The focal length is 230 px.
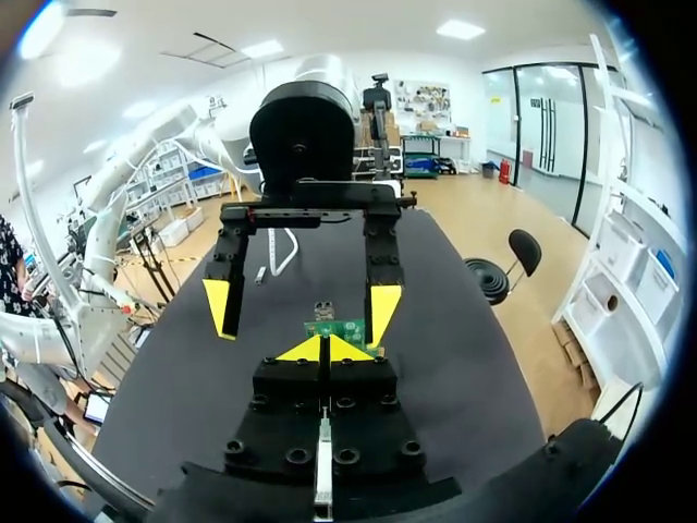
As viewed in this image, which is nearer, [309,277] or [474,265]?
[309,277]

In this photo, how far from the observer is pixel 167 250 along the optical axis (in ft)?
8.240

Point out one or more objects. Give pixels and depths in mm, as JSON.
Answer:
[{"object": "board", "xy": [335, 328], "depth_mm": 187}]

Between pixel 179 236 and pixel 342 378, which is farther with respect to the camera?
pixel 179 236

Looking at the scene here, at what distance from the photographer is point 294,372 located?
0.244ft

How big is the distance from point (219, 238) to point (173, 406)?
30.3 cm

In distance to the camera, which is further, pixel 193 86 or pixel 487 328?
pixel 193 86

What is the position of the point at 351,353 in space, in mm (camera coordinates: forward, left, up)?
(91, -7, -42)

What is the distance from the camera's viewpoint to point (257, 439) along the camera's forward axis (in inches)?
1.80

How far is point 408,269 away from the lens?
18.13 inches

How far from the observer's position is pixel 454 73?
2.687m

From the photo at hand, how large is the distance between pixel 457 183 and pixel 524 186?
4.576 ft

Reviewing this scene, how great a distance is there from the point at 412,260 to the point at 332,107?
0.421 metres

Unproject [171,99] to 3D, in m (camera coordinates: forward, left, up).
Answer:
(2.901, 3.201, 3.052)

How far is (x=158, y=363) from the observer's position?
29.5 centimetres

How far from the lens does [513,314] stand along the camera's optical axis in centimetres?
109.7

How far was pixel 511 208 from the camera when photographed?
7.513 feet

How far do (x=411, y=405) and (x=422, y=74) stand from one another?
4353 millimetres
